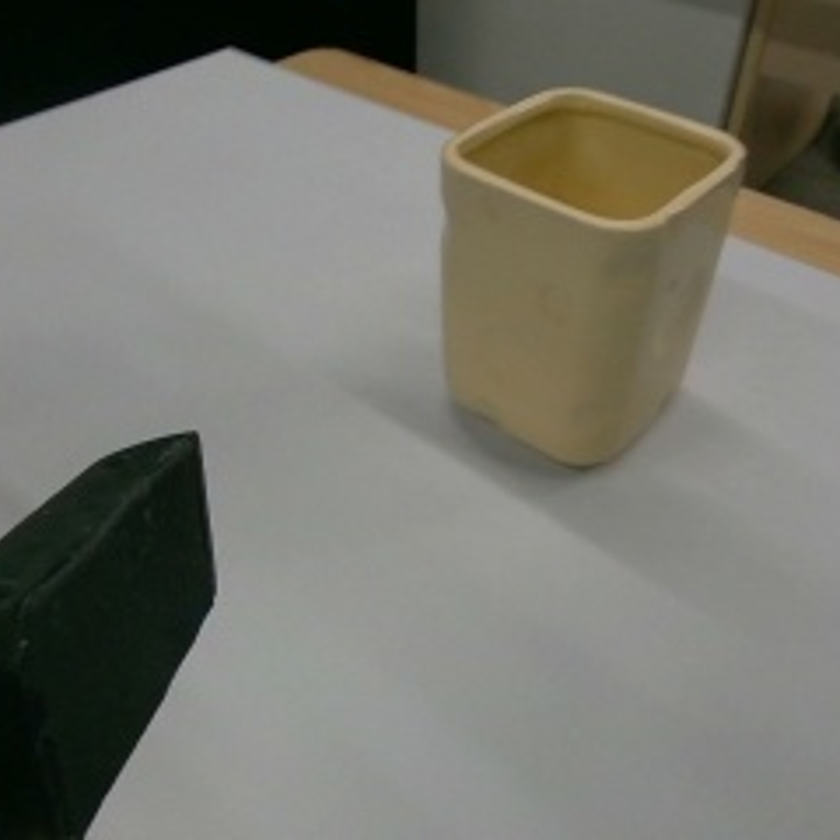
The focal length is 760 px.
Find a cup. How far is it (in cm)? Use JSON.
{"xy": [593, 278], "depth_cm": 22.7}
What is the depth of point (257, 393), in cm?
32.5
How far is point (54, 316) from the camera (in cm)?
36.3
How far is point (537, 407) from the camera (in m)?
0.28
